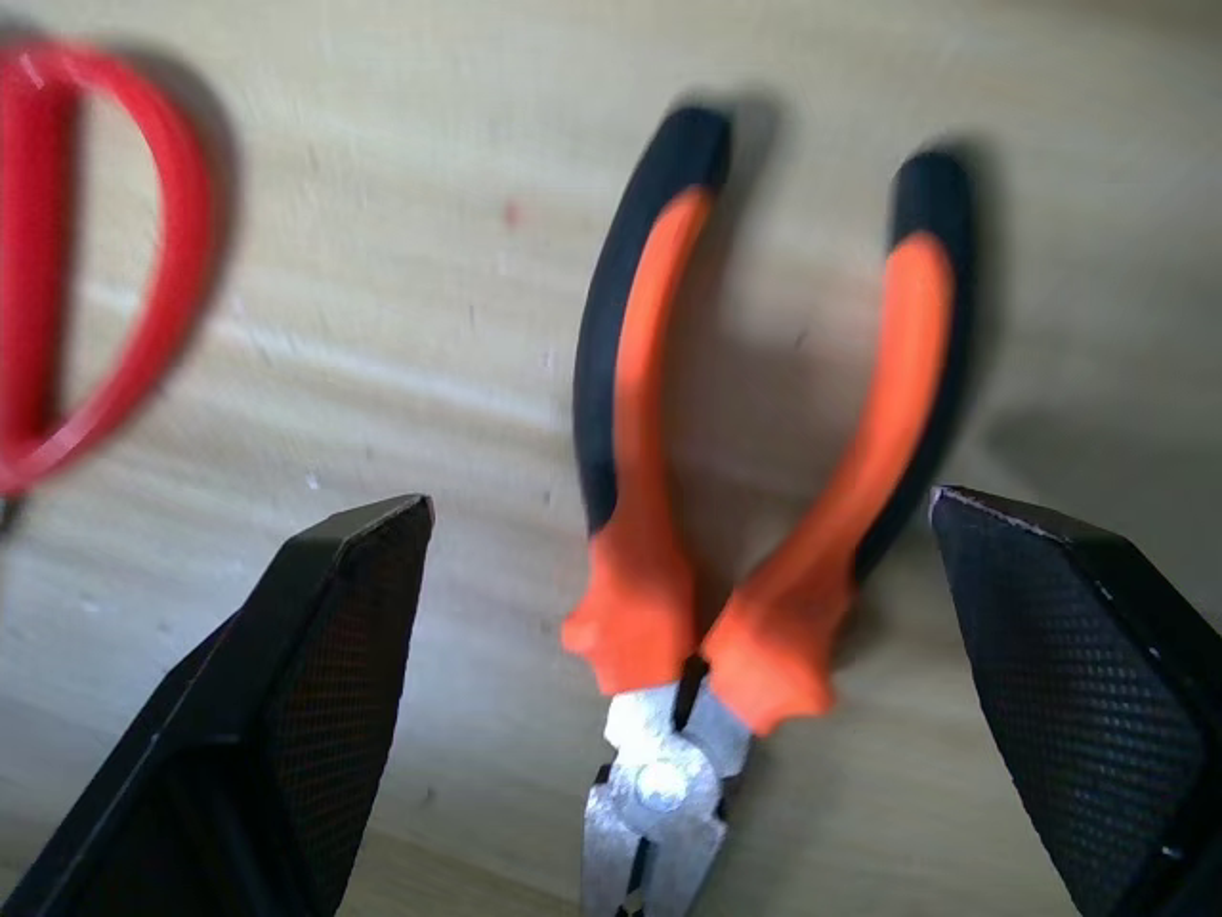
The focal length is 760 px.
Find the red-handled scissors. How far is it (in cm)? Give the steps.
Location: (44, 77)
Edges: (106, 56), (106, 434)
Span in pixels = 434 - 56 = 378 px
Real span ≈ 7.1 cm
Depth = focal length * real span / span in pixels = 760 * 7.1 / 378 = 14.3 cm
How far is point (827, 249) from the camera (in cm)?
12.4
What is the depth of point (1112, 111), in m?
0.119
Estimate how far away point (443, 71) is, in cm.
13.4
